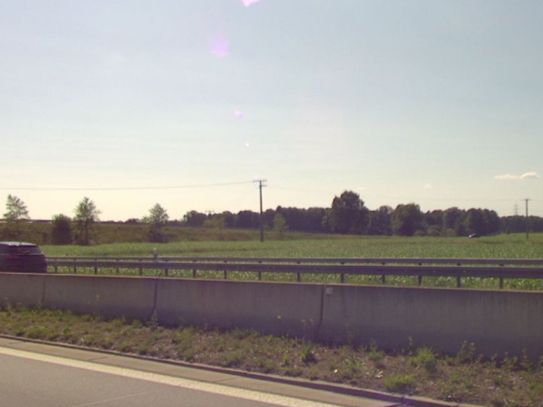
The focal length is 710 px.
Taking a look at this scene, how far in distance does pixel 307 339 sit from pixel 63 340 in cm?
476

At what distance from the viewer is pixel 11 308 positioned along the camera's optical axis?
1390 centimetres

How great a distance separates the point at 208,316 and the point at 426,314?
12.4 ft

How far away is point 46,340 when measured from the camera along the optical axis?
1146 cm

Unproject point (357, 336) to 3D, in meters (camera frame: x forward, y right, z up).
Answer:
(8.95, 1.09, -1.64)

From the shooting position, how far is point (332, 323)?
9302 millimetres

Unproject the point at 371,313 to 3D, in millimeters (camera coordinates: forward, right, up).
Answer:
(8949, 1264, -1358)

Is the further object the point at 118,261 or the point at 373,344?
the point at 118,261

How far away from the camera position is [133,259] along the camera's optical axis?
108ft

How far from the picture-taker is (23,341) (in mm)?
11659

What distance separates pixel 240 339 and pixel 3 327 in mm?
5262

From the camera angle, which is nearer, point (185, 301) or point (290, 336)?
point (290, 336)

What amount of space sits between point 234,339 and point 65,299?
16.5 feet

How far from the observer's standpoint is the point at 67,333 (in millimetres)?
11448

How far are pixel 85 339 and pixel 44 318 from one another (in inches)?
91.2

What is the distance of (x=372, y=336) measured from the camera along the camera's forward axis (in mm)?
8807

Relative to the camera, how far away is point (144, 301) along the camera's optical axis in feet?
39.3

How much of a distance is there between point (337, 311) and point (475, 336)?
197 centimetres

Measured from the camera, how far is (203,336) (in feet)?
33.1

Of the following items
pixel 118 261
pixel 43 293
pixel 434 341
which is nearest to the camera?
pixel 434 341

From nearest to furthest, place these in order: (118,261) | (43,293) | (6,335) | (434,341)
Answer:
(434,341) → (6,335) → (43,293) → (118,261)

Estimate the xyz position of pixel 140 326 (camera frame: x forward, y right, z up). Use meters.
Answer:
(11.43, -2.12, -1.94)
